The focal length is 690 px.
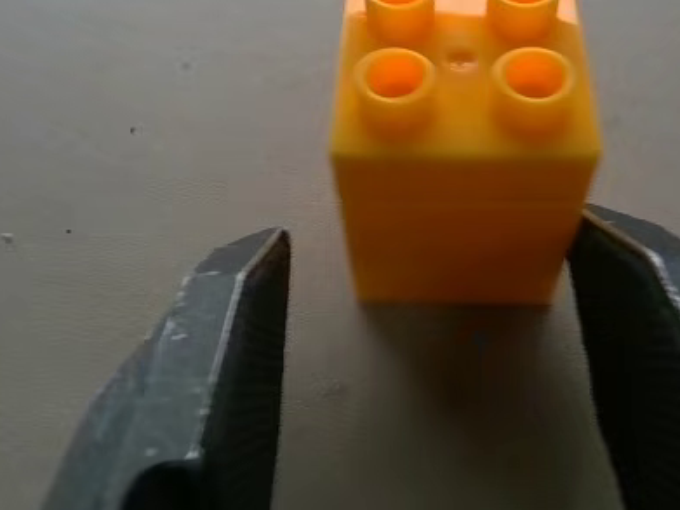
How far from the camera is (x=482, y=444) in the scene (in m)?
0.095

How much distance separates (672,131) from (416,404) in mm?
72

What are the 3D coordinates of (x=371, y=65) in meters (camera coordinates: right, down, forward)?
(0.004, -0.023, 0.082)

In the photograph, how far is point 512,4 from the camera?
0.084 meters

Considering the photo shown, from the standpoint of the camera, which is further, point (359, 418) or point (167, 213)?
point (167, 213)

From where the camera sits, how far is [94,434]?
0.065m

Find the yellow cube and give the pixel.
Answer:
[461,138]

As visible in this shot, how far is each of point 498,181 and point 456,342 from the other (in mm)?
31

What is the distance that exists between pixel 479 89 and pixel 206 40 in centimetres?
8.7

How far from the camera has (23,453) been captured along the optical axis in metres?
0.101

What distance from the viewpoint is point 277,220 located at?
12.0 centimetres

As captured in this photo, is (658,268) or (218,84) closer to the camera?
(658,268)

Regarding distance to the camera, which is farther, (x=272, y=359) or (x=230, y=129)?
(x=230, y=129)

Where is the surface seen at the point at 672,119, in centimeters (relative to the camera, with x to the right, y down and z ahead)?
(6.3, -2.6, 12.7)

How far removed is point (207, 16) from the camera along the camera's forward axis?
158mm

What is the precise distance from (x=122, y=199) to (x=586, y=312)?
8.2 centimetres

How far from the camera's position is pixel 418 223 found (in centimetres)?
9.3

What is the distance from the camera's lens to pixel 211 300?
0.249ft
